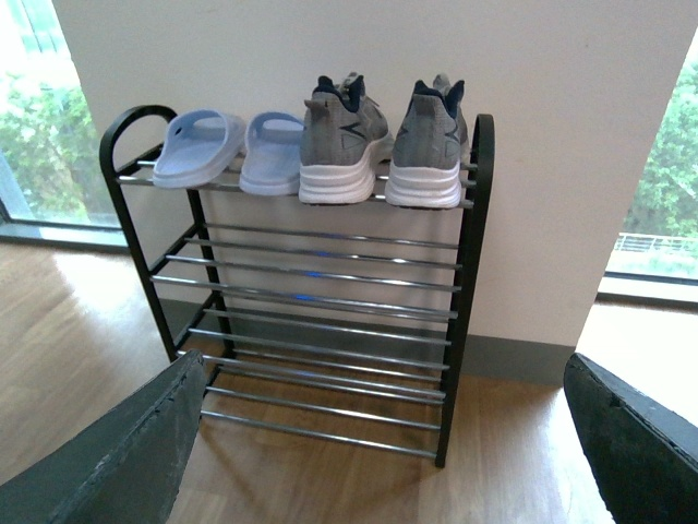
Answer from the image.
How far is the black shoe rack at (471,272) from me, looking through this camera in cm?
roughly 51.7 cm
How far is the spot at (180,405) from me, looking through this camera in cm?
roughly 8.6 cm
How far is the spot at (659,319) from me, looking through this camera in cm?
roughly 106.4 cm
